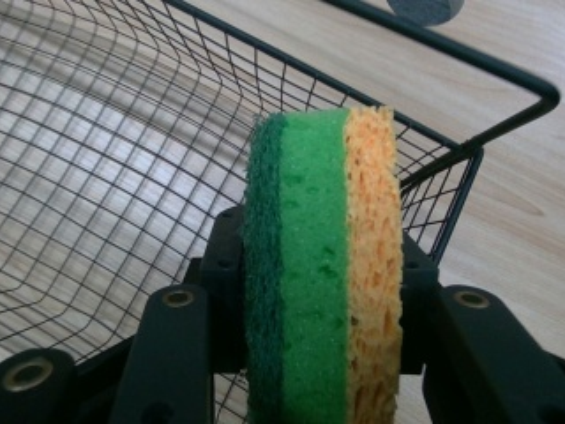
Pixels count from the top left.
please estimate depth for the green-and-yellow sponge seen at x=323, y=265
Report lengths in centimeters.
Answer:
About 6.4 cm.
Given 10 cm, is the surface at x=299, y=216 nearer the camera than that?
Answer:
yes
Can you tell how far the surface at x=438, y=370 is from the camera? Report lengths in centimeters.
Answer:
Maybe 7.0 cm.
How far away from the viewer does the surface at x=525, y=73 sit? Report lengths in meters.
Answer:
It's 0.087 m away.
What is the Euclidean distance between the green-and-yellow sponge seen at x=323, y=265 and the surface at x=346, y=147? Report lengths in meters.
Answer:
Around 0.021 m, point to point.
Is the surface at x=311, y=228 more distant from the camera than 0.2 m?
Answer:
no
